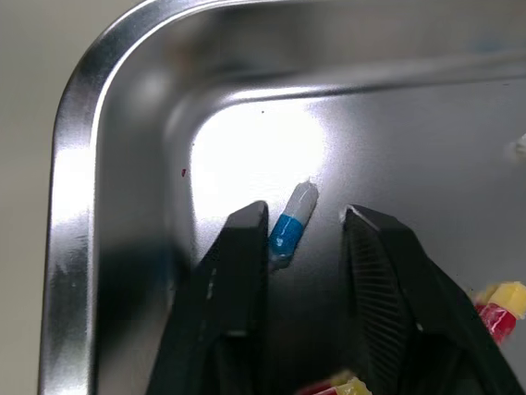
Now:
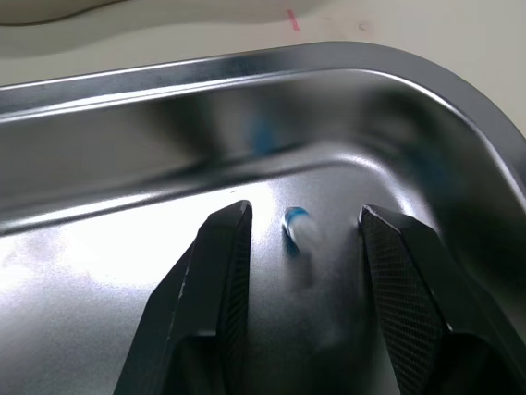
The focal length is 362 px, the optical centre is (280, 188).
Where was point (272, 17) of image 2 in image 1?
out of view
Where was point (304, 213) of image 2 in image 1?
moved
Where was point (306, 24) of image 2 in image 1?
out of view
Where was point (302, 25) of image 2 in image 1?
out of view
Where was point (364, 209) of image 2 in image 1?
on the gripper
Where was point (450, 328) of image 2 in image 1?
on the gripper
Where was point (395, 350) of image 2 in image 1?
on the gripper
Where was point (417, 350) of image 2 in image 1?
on the gripper
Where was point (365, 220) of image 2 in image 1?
on the gripper
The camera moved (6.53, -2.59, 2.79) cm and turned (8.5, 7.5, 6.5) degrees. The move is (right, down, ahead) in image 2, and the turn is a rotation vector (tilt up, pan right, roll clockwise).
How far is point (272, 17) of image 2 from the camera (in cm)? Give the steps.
In image 1: out of view, so can't triangulate
Depth by eye ≈ 14.2 cm
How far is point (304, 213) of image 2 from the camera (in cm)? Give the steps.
In image 1: it moved, so can't triangulate
Depth by eye ≈ 10.6 cm
